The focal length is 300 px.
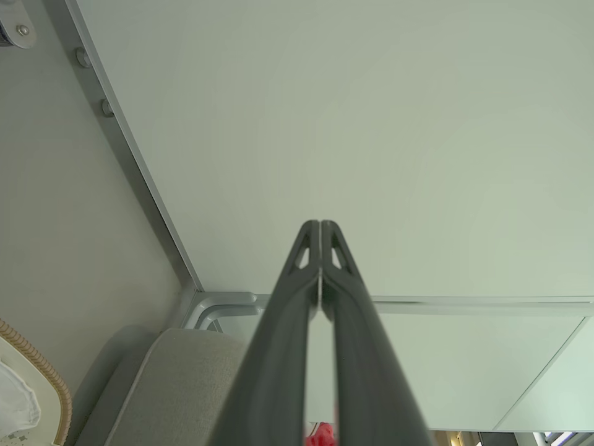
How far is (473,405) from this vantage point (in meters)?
1.148

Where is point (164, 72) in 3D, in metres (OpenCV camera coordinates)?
(-0.238, -0.272, 0.537)

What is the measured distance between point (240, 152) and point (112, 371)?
0.549m

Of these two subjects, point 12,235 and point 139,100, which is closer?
point 12,235

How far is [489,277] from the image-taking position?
738 mm

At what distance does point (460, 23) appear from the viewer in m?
0.427

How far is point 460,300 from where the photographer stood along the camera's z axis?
31.50 inches

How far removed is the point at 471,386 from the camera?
1.061 metres

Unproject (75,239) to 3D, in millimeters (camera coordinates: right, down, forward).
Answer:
(-422, 31, 583)

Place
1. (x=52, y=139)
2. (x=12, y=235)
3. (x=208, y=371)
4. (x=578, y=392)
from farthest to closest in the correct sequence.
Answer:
(x=578, y=392) > (x=208, y=371) > (x=52, y=139) > (x=12, y=235)

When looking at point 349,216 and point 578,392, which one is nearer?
point 349,216

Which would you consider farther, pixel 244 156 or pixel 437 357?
pixel 437 357

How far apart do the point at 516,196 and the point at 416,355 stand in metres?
0.647

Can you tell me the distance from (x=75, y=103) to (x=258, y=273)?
557 millimetres

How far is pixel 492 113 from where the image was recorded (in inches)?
19.55

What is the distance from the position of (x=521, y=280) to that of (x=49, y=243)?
1022mm

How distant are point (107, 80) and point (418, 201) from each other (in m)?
0.660

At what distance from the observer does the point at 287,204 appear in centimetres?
68.7

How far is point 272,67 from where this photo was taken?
51.1cm

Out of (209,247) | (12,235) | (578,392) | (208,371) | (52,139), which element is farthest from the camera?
(578,392)

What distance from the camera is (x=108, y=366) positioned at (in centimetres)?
65.6

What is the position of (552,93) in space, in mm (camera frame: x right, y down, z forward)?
(423, -214, 458)

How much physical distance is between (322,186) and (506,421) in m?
1.281
